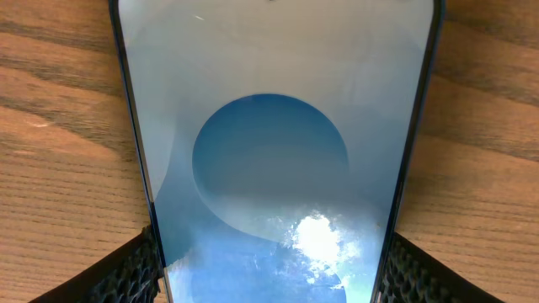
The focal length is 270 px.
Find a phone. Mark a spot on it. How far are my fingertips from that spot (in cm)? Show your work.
Where the fingertips would meet: at (268, 248), depth ≈ 9.5 cm
Phone: at (275, 84), depth ≈ 6.9 cm
Ahead = object depth − fingertip depth = 6.9 − 9.5 = -2.6 cm
Right of the fingertips ≈ 0.2 cm
Down from the fingertips ≈ -5.1 cm
Distance = √(ahead² + right² + down²) = √((-2.6)² + 0.2² + (-5.1)²) = 5.7 cm
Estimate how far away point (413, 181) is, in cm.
8.6
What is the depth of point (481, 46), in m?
0.070
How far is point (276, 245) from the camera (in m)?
0.086
